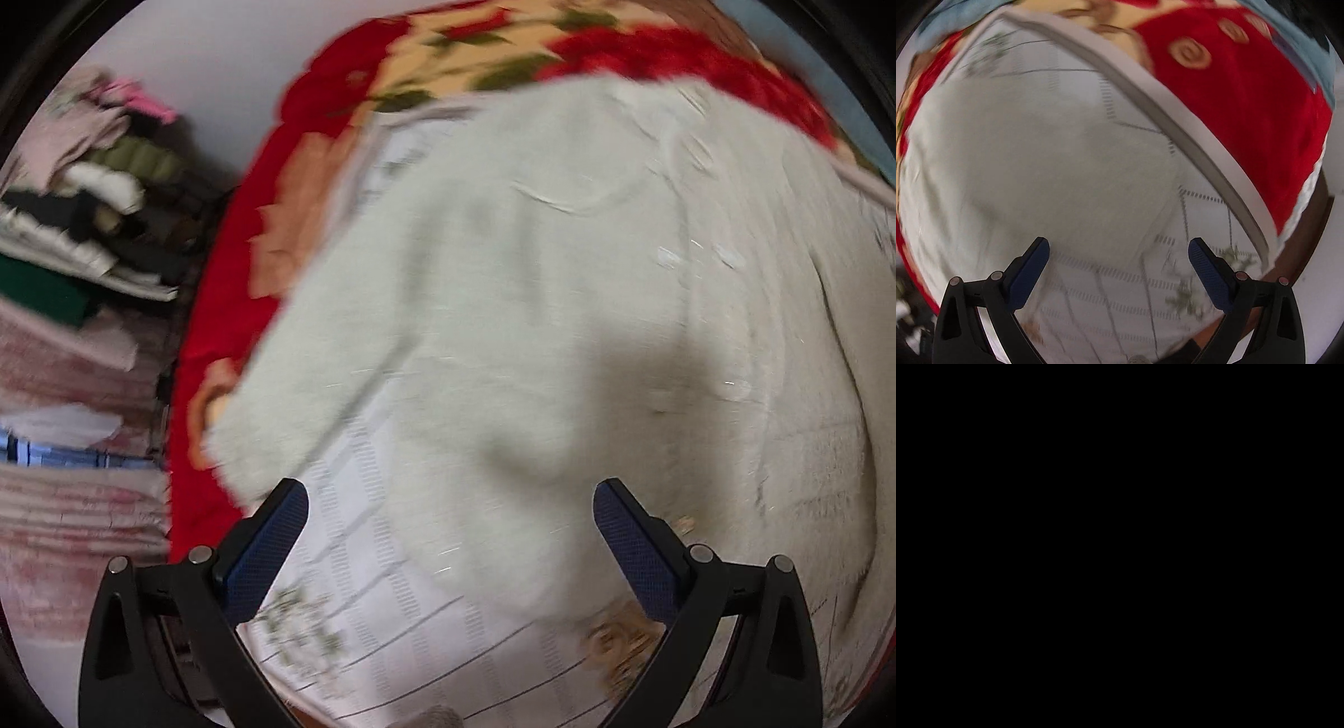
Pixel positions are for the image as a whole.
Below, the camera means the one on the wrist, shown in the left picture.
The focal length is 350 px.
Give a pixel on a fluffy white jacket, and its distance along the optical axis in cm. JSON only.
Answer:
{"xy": [560, 280], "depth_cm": 23.6}

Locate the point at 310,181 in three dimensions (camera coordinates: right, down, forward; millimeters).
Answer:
(-193, -272, 388)

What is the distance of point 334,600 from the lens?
0.250m

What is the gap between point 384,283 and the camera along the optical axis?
0.970ft

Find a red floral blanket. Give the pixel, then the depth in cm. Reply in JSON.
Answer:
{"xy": [235, 235], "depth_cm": 43.0}

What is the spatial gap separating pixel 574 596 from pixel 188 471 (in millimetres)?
488

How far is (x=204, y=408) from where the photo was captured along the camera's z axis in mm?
372

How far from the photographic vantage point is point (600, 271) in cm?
22.5

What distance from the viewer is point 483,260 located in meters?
0.264

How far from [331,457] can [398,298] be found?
0.493 feet

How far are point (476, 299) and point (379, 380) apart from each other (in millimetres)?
102

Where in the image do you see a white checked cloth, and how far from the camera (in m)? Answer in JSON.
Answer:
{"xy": [426, 633], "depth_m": 0.214}

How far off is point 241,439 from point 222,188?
1632 millimetres

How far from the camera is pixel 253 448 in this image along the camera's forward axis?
30.8 cm

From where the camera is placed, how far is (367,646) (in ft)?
0.746

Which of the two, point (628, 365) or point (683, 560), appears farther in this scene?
point (628, 365)

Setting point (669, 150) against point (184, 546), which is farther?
point (184, 546)

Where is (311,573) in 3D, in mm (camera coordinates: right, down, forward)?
(-130, 181, 266)

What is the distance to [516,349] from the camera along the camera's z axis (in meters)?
0.237

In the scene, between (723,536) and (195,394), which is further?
(195,394)
